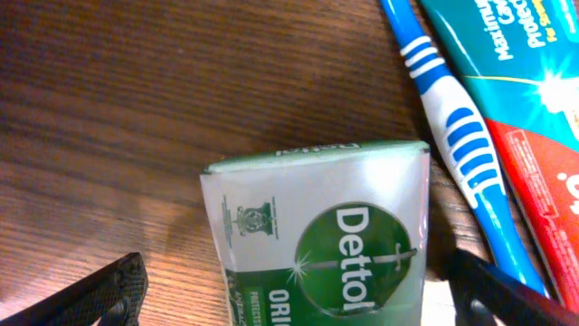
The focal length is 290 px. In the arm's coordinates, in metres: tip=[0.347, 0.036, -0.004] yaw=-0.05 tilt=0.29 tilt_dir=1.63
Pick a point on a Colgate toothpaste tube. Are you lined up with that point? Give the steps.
Colgate toothpaste tube: pixel (509, 37)
Spot straight below the gripper: (286, 269)
Offset right in the image ~ 0.060 m
Offset up in the image ~ 0.070 m
Image right, in the arm's axes = (cos(yaw), sin(yaw)) = (cos(-0.05), sin(-0.05)) = (0.999, -0.050)
Image up, in the arm's axes = (-sin(yaw), cos(yaw)) = (0.050, 0.999)
Move = offset right * image right + offset up * image up = 0.060 * (0.999, -0.050) + 0.070 * (0.050, 0.999) = (0.063, 0.067) m
New position = tip + move = (0.347, 0.036) + (0.063, 0.067) = (0.410, 0.103) m
Length of the move = sqrt(0.063**2 + 0.067**2) = 0.092 m
Lined up (within 0.02 m)? 0.092 >= 0.02, so no
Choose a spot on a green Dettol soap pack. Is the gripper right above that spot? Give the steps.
Green Dettol soap pack: pixel (318, 212)
Spot straight below the gripper: (286, 269)
Offset right in the image ~ 0.009 m
Offset up in the image ~ 0.026 m
Image right, in the arm's axes = (cos(yaw), sin(yaw)) = (cos(-0.05), sin(-0.05)) = (0.999, -0.050)
Image up, in the arm's axes = (-sin(yaw), cos(yaw)) = (0.050, 0.999)
Move = offset right * image right + offset up * image up = 0.009 * (0.999, -0.050) + 0.026 * (0.050, 0.999) = (0.010, 0.026) m
New position = tip + move = (0.347, 0.036) + (0.010, 0.026) = (0.357, 0.062) m
Length of the move = sqrt(0.010**2 + 0.026**2) = 0.028 m
Lined up (within 0.02 m)? 0.028 >= 0.02, so no
